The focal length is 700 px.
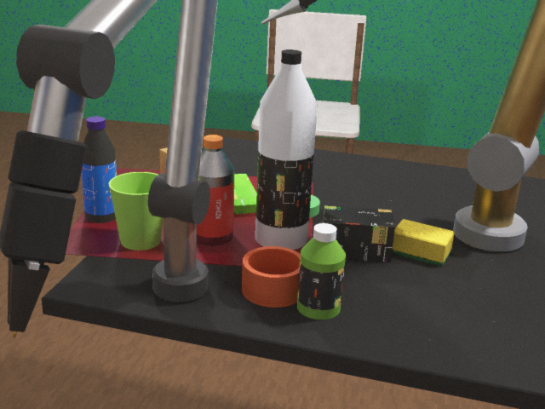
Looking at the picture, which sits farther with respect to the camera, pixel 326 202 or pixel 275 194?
pixel 326 202

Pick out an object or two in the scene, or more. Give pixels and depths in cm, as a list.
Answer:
- cup (134,210): 107.4 cm
- bottle (98,172): 115.5 cm

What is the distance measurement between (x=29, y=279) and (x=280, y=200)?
1.742 feet

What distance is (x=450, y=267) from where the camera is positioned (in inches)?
43.71

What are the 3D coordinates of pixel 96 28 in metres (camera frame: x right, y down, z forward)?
(-0.163, -0.163, 0.653)

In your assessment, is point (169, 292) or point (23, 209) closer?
point (23, 209)

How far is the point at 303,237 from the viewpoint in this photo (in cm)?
114.3

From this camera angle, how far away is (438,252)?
110.2 cm

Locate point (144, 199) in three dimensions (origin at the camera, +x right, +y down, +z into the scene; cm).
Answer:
(-19.4, -0.7, 106.6)

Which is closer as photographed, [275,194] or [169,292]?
[169,292]

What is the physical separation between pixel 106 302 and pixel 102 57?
437 mm

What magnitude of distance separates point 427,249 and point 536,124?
0.839ft

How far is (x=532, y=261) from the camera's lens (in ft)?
3.741

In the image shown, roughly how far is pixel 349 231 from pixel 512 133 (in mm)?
296

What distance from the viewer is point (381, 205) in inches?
51.66

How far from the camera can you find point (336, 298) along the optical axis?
3.137ft

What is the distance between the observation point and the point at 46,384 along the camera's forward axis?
6.702ft

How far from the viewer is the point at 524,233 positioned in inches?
46.04
